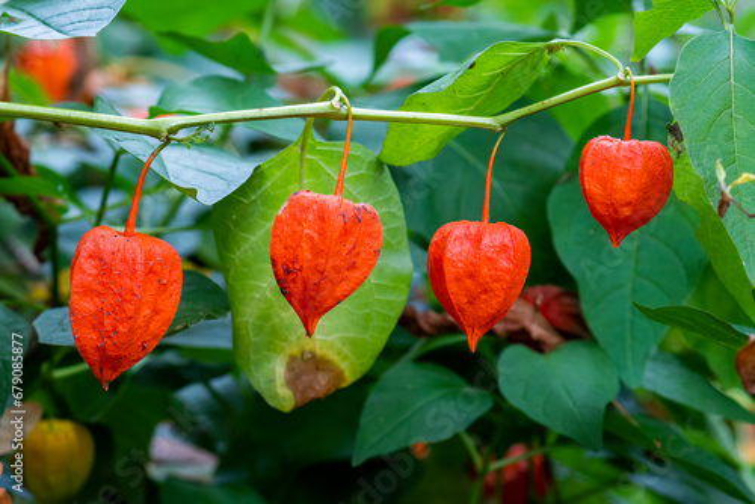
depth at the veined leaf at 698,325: 42.0 cm
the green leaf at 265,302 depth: 44.0 cm
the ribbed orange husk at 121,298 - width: 3.5 cm
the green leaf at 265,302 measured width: 7.2 cm
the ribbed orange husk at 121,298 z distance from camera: 36.0 cm
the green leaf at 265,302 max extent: 10.5 cm
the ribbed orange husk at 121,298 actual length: 5.1 cm
